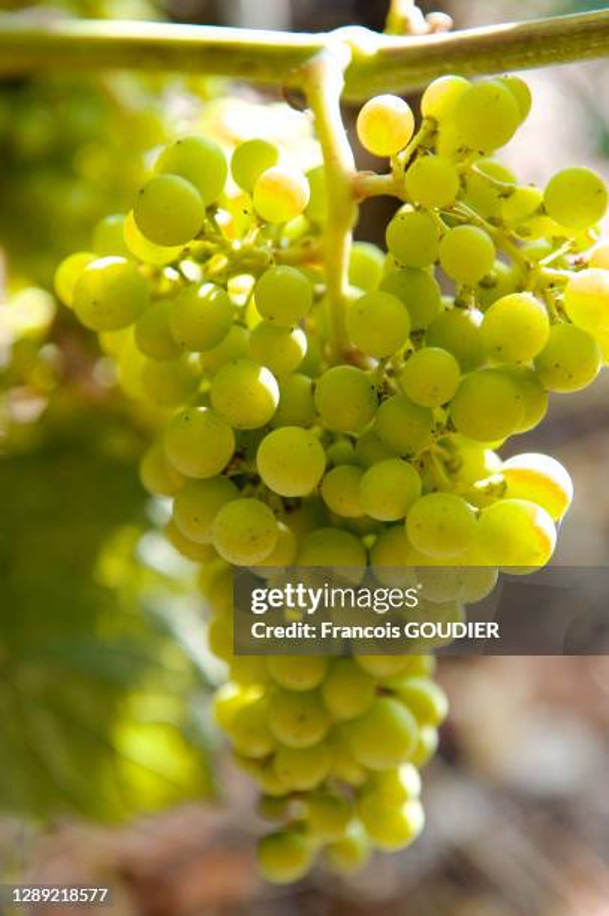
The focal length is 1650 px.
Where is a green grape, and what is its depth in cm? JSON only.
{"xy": [109, 294], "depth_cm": 31.5}
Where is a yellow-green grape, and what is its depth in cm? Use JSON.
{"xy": [516, 533], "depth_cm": 29.7}
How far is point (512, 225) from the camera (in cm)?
30.9
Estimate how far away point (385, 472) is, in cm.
29.9
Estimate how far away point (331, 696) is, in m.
0.34
